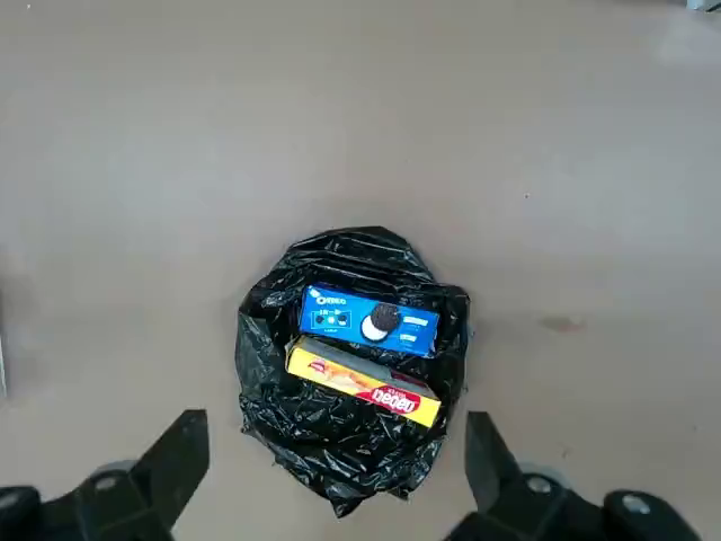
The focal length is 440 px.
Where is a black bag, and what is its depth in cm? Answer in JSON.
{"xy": [344, 445], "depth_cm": 63.7}
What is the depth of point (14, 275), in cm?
60.9
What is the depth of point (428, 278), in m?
0.587
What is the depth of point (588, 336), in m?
0.649
